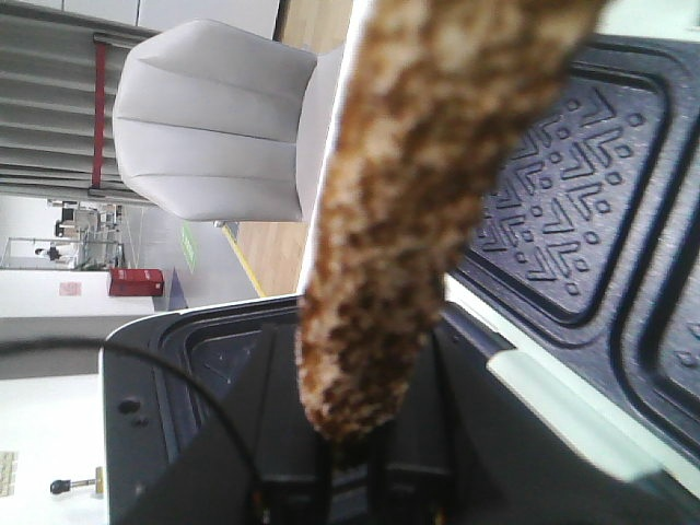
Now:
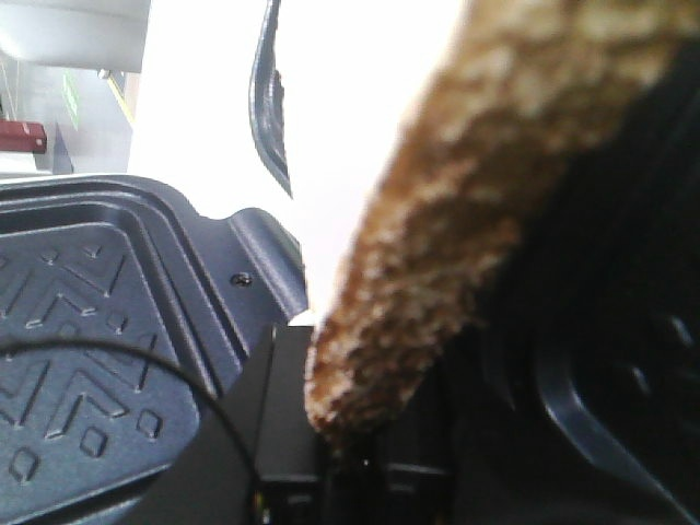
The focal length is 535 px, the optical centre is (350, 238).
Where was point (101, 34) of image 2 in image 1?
[241, 194]
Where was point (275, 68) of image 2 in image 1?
hidden
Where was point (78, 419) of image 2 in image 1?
hidden
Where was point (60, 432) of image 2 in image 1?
hidden
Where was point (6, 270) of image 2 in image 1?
hidden
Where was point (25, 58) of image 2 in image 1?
[185, 217]
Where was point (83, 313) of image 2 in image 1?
hidden
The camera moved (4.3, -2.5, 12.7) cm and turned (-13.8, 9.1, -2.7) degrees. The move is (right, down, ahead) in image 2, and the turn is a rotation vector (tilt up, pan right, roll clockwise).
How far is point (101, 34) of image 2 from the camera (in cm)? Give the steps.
Match in image 1: (241, 194)
Lens distortion: small
Without the rotation = (241, 194) rotated by (13.8, -9.1, 2.7) degrees = (145, 45)
Shift in x = 145 - 101 = 44 px
Pixels from centre = 145 - 350 = -205 px
Depth = (focal length * move right - pixels from centre * move ahead) / shift = (535 * 4.3 - (-205) * 12.7) / 44 = (2300.5 - (-2603.5)) / 44 = 4904 / 44 = 111.5 cm
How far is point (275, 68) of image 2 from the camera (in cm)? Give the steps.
Match in image 1: hidden, so can't triangulate
Depth by eye ~ 17.7 cm
